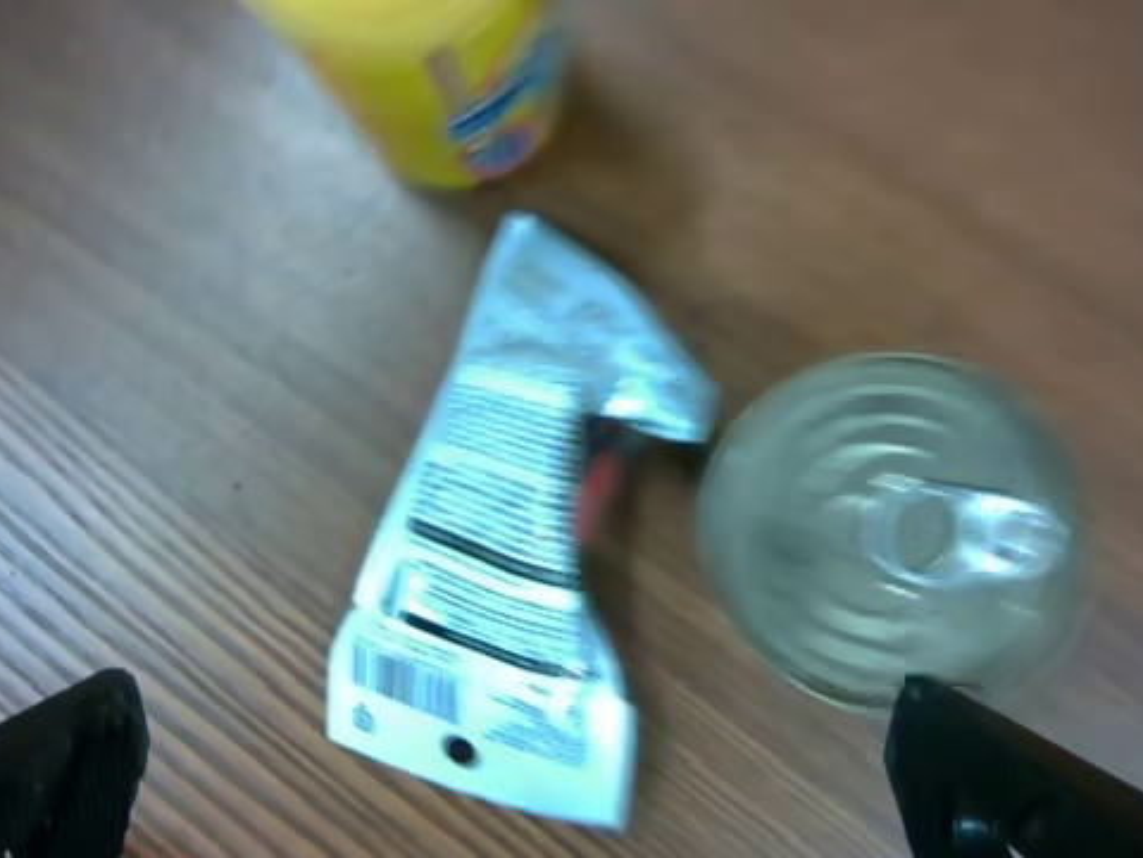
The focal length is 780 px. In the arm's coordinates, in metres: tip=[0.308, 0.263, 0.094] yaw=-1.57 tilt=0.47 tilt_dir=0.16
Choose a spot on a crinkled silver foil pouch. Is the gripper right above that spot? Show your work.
Crinkled silver foil pouch: at (503, 573)
Where the gripper would land: (547, 597)
Error right in the image ≈ -0.009 m
Error up in the image ≈ 0.005 m
Image right, in the arm's axes = (cos(yaw), sin(yaw)) = (cos(-1.57), sin(-1.57)) = (0.001, -1.000)
Image up, in the arm's axes = (-sin(yaw), cos(yaw)) = (1.000, 0.001)
Move = error right · image right + error up · image up = -0.009 · (0.001, -1.000) + 0.005 · (1.000, 0.001) = (0.005, 0.009) m
Goal = tip + move = (0.308, 0.263) + (0.005, 0.009) = (0.313, 0.272) m
Distance to move = √(0.005² + 0.009²) = 0.010 m
Lined up (within 0.02 m)? 0.010 < 0.02, so yes
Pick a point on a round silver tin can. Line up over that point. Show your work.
Round silver tin can: at (884, 530)
Where the gripper would land: (547, 597)
Error right in the image ≈ 0.071 m
Error up in the image ≈ 0.016 m
Image right, in the arm's axes = (cos(yaw), sin(yaw)) = (cos(-1.57), sin(-1.57)) = (0.001, -1.000)
Image up, in the arm's axes = (-sin(yaw), cos(yaw)) = (1.000, 0.001)
Move = error right · image right + error up · image up = 0.071 · (0.001, -1.000) + 0.016 · (1.000, 0.001) = (0.016, -0.071) m
Goal = tip + move = (0.308, 0.263) + (0.016, -0.071) = (0.324, 0.192) m
Distance to move = √(0.016² + (-0.071)²) = 0.073 m
Lined up to begin with (within 0.02 m)? 0.073 ≥ 0.02, so no
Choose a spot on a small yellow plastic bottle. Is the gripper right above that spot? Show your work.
Small yellow plastic bottle: at (441, 86)
Where the gripper would land: (547, 597)
Error right in the image ≈ -0.018 m
Error up in the image ≈ 0.101 m
Image right, in the arm's axes = (cos(yaw), sin(yaw)) = (cos(-1.57), sin(-1.57)) = (0.001, -1.000)
Image up, in the arm's axes = (-sin(yaw), cos(yaw)) = (1.000, 0.001)
Move = error right · image right + error up · image up = -0.018 · (0.001, -1.000) + 0.101 · (1.000, 0.001) = (0.101, 0.018) m
Goal = tip + move = (0.308, 0.263) + (0.101, 0.018) = (0.409, 0.281) m
Distance to move = √(0.101² + 0.018²) = 0.103 m
Lined up (within 0.02 m)? 0.103 ≥ 0.02, so no
